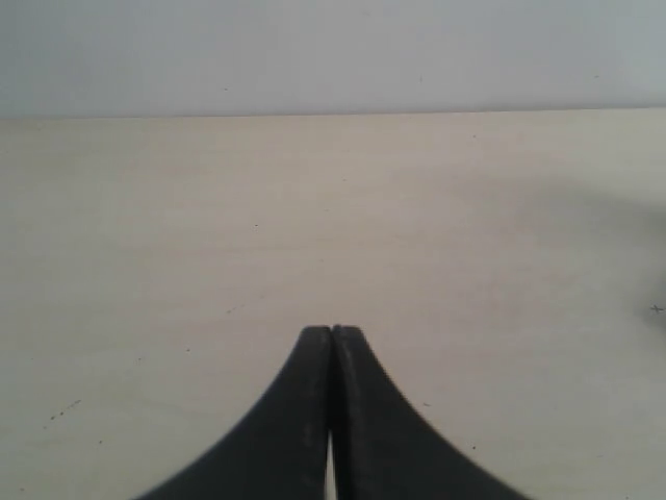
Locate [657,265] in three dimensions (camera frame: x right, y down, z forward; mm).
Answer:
(273, 32, 433)

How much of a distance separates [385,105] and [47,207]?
441 millimetres

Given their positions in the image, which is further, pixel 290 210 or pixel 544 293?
pixel 290 210

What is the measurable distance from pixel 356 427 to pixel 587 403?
0.973ft

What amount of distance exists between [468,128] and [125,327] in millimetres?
487

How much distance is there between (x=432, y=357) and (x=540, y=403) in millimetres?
70

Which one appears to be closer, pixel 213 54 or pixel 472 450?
pixel 472 450

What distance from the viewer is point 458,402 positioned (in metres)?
0.317

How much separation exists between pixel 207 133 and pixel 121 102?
0.438ft

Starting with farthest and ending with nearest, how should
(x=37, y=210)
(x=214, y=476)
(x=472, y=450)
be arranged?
(x=37, y=210) > (x=472, y=450) > (x=214, y=476)

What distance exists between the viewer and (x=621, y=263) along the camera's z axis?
1.428 feet

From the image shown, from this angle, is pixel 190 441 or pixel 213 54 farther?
pixel 213 54

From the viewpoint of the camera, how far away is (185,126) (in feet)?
2.175

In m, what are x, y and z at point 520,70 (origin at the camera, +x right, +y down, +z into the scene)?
(0.260, -0.214, 0.707)

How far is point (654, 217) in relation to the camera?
1.627 feet

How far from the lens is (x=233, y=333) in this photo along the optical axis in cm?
36.1

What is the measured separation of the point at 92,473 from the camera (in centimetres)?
27.7

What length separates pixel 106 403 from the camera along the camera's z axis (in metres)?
0.313

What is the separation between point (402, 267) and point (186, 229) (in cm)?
19.8

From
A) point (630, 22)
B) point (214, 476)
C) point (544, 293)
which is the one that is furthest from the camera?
point (630, 22)

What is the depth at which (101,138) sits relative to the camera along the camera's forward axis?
0.627m

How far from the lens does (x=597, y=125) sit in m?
0.681

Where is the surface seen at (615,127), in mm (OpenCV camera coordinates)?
(373, -130, 679)
